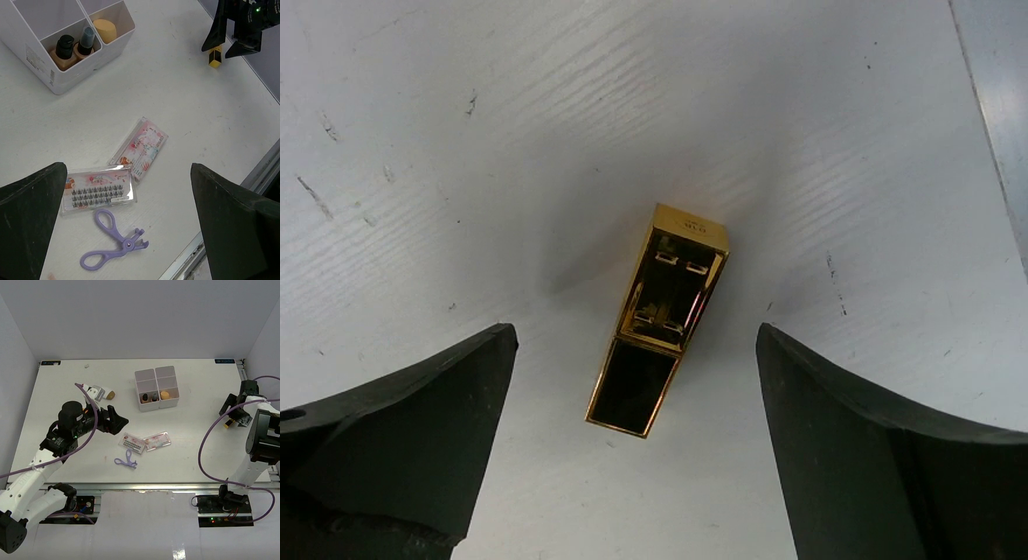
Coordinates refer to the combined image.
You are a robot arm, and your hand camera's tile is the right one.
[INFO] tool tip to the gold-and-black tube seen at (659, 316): 1.6 cm
